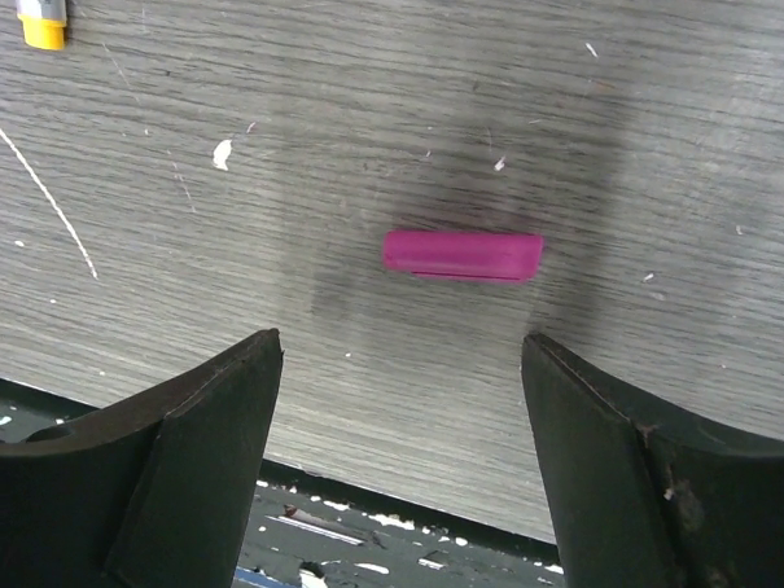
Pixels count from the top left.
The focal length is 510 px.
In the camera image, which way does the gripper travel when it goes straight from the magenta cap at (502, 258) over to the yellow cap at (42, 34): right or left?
Left
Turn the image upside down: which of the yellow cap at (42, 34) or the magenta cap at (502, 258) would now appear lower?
The yellow cap
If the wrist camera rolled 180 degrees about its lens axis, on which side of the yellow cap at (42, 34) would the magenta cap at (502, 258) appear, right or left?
Left
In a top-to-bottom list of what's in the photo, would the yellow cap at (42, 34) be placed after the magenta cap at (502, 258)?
No
